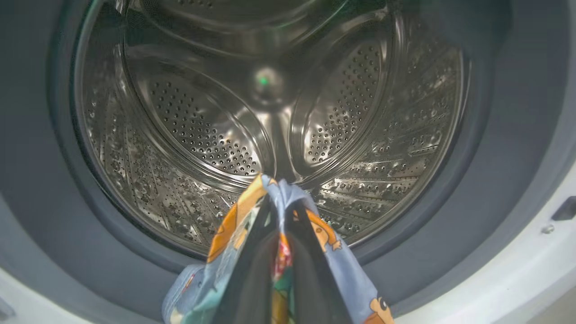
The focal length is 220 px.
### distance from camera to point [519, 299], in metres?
0.171m

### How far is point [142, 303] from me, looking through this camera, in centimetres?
16.4cm

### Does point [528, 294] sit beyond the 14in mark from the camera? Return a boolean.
false

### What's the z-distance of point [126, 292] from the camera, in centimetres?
15.9cm

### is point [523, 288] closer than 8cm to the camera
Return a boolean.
false

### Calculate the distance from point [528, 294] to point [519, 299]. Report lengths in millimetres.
9mm

